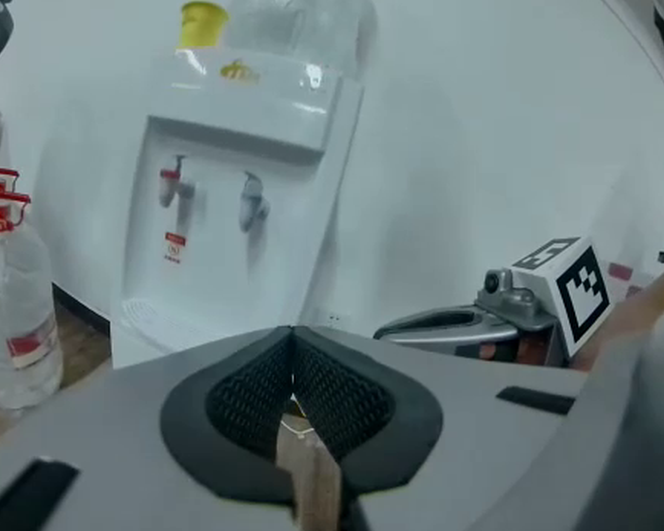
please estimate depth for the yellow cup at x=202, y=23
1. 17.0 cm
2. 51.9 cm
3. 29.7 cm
1
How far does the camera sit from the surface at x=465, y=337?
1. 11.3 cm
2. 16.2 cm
2
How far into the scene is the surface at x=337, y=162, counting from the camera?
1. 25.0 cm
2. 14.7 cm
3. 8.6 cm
1
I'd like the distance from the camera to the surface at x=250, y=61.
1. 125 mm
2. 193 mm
2
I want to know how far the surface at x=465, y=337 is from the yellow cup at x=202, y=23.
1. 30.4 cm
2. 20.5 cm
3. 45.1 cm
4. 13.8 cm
3
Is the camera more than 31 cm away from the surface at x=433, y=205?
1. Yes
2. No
1
